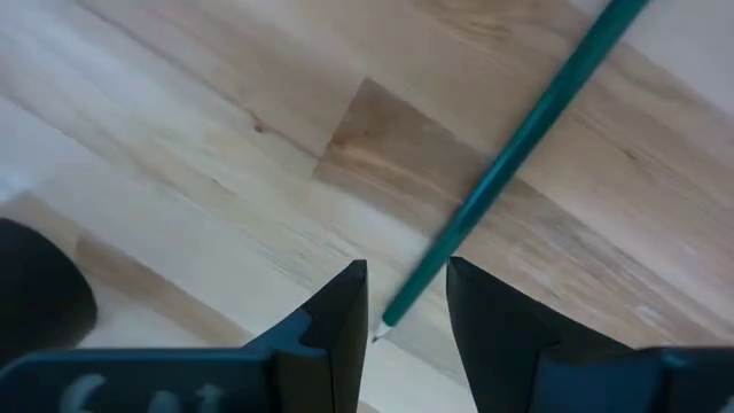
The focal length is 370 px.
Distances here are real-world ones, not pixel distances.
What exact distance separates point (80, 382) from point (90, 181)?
0.186 metres

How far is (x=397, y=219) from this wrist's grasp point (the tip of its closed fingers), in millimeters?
40

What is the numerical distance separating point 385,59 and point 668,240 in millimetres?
111

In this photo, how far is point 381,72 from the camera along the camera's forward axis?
0.126 m

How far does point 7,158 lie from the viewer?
0.191 metres

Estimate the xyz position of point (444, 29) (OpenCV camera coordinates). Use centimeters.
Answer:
(2.3, -5.6, 11.5)

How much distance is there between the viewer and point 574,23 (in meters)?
0.105

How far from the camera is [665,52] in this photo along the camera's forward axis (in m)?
0.102

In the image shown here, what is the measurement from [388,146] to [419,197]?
0.89 inches

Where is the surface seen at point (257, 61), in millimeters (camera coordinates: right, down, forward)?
(-42, -55, 137)

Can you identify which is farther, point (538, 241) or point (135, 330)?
point (135, 330)

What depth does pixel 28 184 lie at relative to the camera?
0.635 feet

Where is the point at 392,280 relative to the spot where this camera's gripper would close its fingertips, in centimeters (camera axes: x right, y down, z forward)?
(-0.1, 1.1, 4.9)

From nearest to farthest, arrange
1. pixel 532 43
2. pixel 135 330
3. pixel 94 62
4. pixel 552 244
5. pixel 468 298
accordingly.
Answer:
1. pixel 468 298
2. pixel 532 43
3. pixel 552 244
4. pixel 94 62
5. pixel 135 330

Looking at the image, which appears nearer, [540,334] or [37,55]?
[540,334]

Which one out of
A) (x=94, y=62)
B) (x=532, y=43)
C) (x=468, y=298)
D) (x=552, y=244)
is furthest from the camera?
(x=94, y=62)

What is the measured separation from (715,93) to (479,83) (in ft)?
0.208

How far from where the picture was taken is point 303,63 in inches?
5.23

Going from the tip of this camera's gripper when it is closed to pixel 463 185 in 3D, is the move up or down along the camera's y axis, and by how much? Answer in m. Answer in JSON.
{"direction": "up", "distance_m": 0.028}

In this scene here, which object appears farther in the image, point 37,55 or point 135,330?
point 135,330

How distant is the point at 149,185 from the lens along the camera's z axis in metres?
0.175

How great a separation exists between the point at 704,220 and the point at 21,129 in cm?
28.7

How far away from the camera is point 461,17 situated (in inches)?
4.45

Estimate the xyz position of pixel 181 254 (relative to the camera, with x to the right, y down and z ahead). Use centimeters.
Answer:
(-9.6, 2.3, 18.9)

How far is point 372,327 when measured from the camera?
0.171 m

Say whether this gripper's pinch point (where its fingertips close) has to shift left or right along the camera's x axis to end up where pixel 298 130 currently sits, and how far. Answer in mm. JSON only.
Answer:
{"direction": "left", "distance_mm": 38}

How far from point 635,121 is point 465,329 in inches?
3.23
